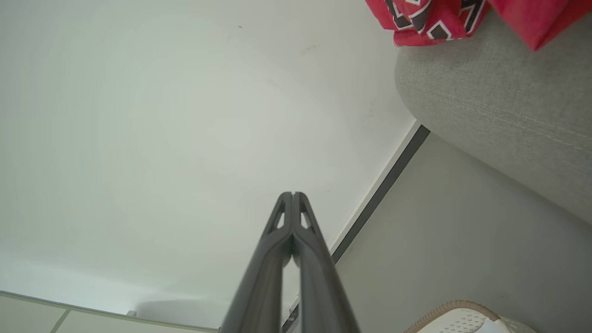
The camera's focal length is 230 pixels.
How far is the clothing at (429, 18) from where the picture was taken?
186 mm

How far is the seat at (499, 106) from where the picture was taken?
183 mm

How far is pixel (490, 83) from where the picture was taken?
186 mm

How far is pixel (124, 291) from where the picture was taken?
920 mm

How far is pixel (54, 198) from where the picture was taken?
664 mm

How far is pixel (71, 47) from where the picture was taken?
478 mm

